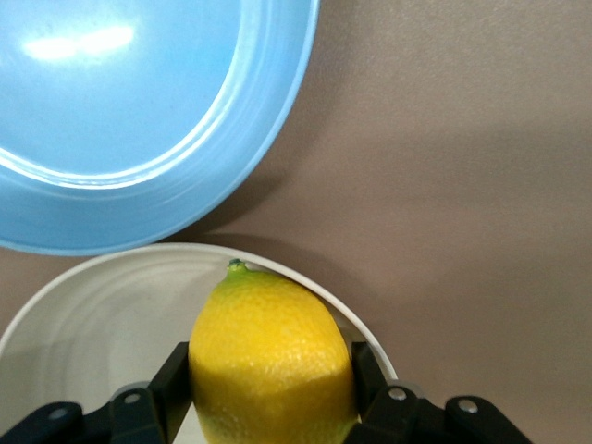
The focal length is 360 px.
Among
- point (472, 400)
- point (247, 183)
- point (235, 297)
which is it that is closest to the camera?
point (472, 400)

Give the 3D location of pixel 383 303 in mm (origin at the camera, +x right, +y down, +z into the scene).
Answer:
(41, 38, 171)

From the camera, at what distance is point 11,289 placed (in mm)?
178

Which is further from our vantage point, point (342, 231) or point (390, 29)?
point (342, 231)

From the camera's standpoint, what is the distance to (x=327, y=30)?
13.9 centimetres

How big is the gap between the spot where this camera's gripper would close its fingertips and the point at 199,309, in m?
0.042

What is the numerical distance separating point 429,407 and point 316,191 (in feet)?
0.299

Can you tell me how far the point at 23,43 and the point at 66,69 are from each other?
0.060 ft

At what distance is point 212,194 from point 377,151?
0.071m

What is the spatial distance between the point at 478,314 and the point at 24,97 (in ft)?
0.736

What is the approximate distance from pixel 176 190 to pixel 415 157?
0.101 metres

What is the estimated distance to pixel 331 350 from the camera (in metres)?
0.128

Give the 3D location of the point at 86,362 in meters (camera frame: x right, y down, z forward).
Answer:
(-0.105, 0.069, 0.176)

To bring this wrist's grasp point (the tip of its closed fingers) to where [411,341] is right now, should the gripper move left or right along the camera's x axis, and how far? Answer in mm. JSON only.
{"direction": "right", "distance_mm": 67}

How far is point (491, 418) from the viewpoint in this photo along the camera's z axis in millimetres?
97

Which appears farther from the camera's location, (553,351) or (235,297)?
(553,351)

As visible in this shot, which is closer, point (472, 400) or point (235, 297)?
point (472, 400)

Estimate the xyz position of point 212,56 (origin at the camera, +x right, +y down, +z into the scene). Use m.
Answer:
(-0.034, -0.067, 0.142)

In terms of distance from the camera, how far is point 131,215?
14.8 cm

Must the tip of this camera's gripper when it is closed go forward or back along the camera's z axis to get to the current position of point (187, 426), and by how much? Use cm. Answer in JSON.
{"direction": "forward", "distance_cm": 2.1}

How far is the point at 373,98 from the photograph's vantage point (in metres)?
0.145

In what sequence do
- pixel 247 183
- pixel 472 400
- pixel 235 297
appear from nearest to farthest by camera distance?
pixel 472 400
pixel 235 297
pixel 247 183

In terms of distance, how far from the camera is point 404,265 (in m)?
0.165

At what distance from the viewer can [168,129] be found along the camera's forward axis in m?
0.151

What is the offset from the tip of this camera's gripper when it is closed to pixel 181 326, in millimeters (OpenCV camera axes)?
(-46, -10, 10)

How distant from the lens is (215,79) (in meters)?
0.145

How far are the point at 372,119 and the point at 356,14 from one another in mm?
40
